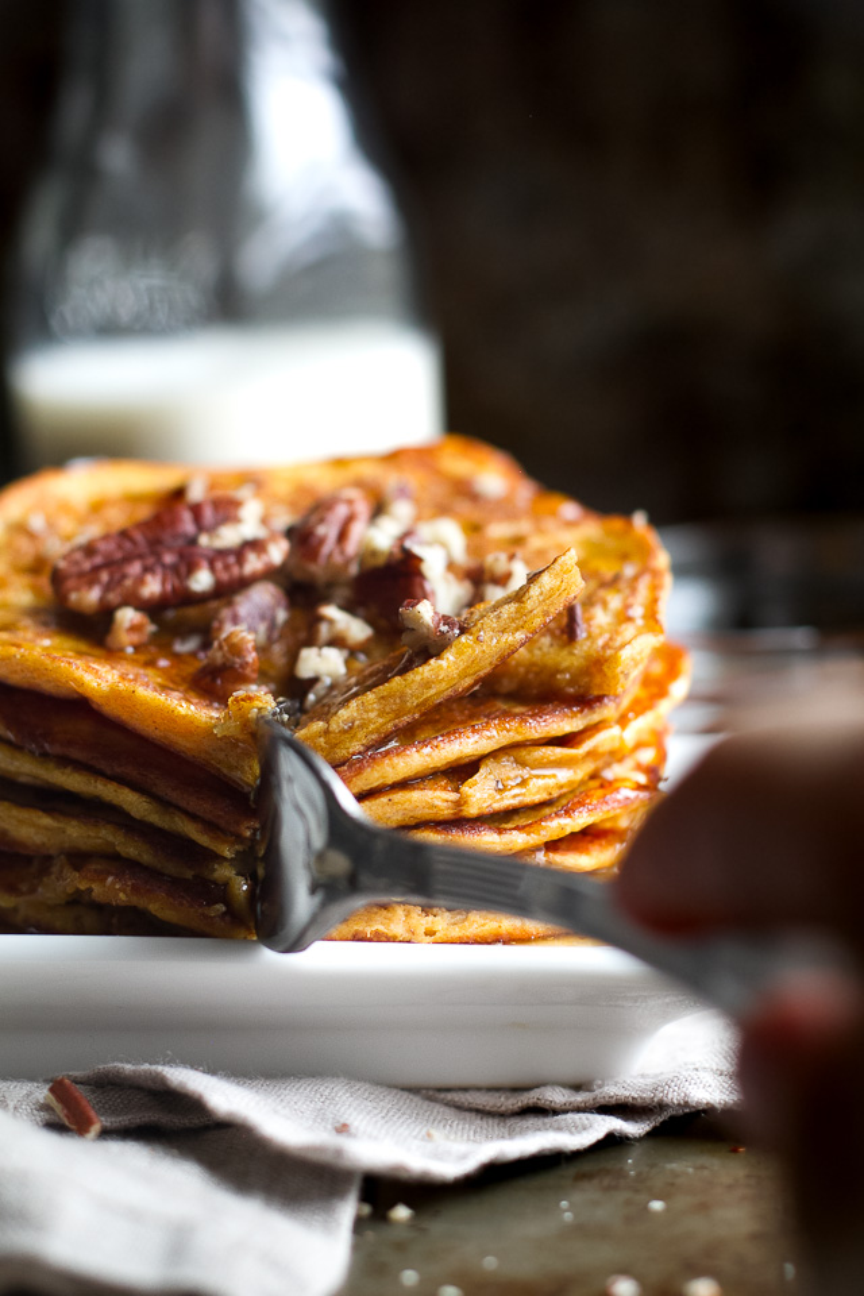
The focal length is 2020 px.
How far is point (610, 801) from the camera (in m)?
0.305
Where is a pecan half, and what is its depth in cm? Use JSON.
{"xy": [165, 560], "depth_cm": 32.5}
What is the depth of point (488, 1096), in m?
0.287
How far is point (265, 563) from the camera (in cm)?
32.2
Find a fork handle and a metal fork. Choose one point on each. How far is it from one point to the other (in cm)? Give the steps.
Fork handle: pixel (586, 917), depth ≈ 24.6 cm
Metal fork: pixel (435, 874), depth ≈ 26.1 cm
Offset across the image ≈ 1.9 cm
Depth offset = 26.1 - 24.6 = 1.5 cm
Distance = √(offset across the image² + depth offset²) = √(1.9² + 1.5²) = 2.4 cm
